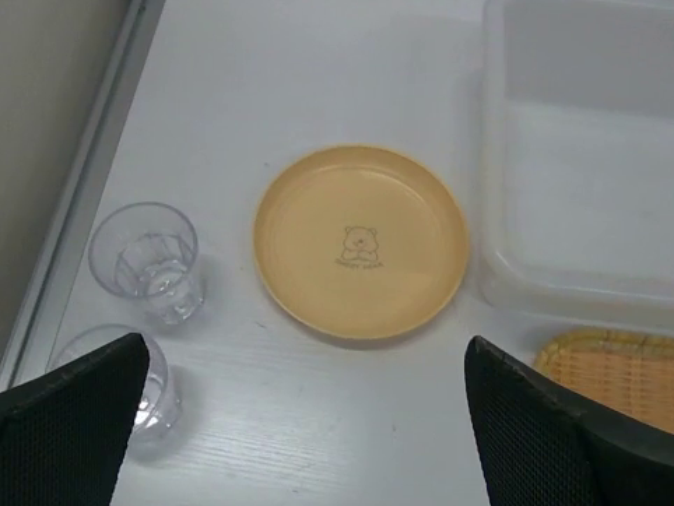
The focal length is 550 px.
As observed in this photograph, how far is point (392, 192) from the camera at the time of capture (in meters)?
0.552

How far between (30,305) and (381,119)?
390 millimetres

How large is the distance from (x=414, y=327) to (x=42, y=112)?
1.368 ft

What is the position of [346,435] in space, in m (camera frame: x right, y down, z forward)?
(0.008, 0.151, 0.449)

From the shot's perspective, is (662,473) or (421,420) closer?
(662,473)

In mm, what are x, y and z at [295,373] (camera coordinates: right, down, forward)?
(-36, 104, 469)

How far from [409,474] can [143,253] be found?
293 mm

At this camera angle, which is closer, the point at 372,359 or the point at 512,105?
the point at 372,359

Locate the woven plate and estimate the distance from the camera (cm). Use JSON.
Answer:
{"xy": [653, 389], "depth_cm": 47.6}

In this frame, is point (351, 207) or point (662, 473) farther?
point (351, 207)

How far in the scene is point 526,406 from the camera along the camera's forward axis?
0.100 metres

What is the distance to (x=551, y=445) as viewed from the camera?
89 millimetres

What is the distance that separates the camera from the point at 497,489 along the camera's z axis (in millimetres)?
116

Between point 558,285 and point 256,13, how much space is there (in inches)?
18.59

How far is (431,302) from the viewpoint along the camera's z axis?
49.6cm

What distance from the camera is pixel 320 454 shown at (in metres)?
0.441

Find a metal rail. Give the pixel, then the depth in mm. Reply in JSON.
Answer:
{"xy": [87, 179], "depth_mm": 545}

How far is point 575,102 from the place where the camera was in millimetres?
602

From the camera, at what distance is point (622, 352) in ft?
1.595
